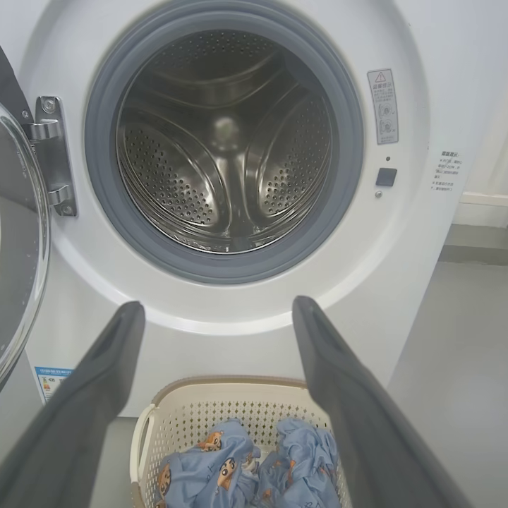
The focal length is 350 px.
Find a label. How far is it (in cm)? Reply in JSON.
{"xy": [379, 76], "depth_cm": 38.3}
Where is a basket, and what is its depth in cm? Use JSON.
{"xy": [201, 401], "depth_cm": 56.8}
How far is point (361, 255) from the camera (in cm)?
48.3
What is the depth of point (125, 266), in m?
0.492
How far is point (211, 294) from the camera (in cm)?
51.7
